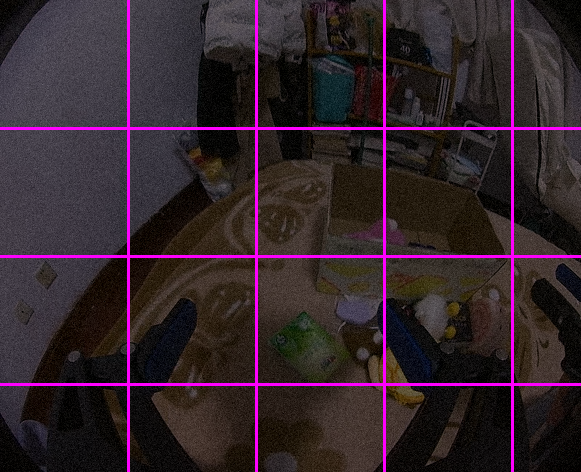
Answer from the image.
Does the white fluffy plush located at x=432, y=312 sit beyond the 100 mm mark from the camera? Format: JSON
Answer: {"value": true}
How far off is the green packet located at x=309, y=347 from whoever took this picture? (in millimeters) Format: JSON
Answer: {"value_mm": 212}
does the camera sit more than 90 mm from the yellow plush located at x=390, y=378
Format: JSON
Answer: {"value": true}
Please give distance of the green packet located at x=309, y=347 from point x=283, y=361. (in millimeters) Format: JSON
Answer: {"value_mm": 42}
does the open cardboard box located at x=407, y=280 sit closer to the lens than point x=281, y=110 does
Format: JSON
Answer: {"value": true}
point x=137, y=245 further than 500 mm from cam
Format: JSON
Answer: {"value": true}
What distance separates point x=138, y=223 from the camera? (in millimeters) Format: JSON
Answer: {"value_mm": 936}
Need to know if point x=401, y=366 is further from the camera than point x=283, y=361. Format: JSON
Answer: {"value": false}
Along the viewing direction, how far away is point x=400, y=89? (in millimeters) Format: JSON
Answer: {"value_mm": 860}
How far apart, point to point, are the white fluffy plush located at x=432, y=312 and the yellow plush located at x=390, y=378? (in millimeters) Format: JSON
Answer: {"value_mm": 91}
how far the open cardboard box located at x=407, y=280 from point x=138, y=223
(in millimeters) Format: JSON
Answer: {"value_mm": 1129}
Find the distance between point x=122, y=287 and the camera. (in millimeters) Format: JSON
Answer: {"value_mm": 818}
